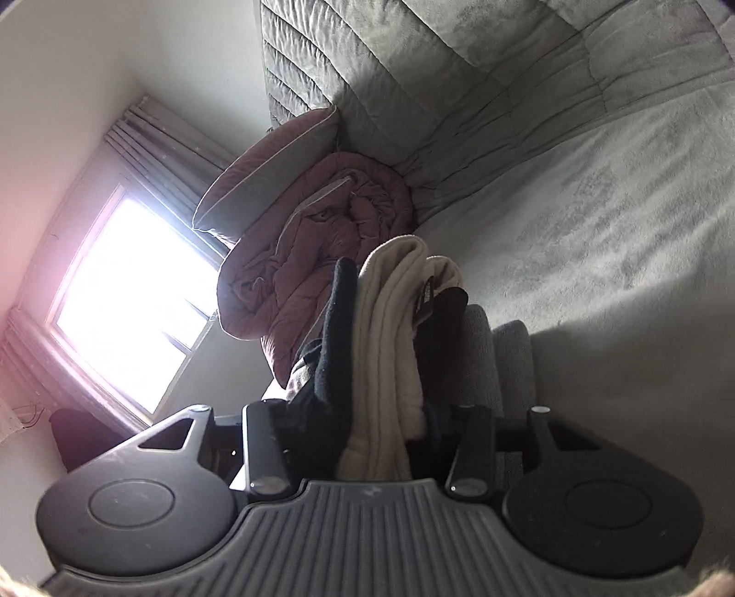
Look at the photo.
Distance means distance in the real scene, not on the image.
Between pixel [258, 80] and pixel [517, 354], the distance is 126.6 centimetres.
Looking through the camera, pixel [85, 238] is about 196.5 centimetres away.
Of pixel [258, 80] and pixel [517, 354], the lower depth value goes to pixel [517, 354].
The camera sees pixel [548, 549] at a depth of 3.8 centimetres.
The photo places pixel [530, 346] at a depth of 18.4 centimetres.
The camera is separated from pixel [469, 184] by 48.1 centimetres.
